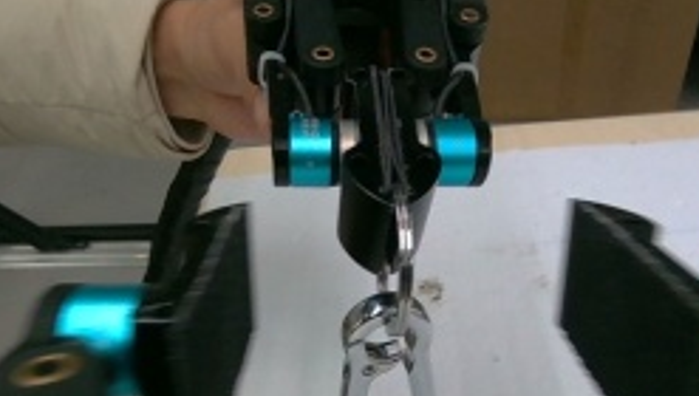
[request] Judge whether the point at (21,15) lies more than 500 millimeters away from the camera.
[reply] No.
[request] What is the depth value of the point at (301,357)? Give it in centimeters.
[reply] 36.2
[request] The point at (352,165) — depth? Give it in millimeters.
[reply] 130
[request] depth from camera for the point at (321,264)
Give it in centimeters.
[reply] 43.8
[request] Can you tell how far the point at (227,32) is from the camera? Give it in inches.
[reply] 8.4
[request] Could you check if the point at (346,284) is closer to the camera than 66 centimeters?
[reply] Yes.
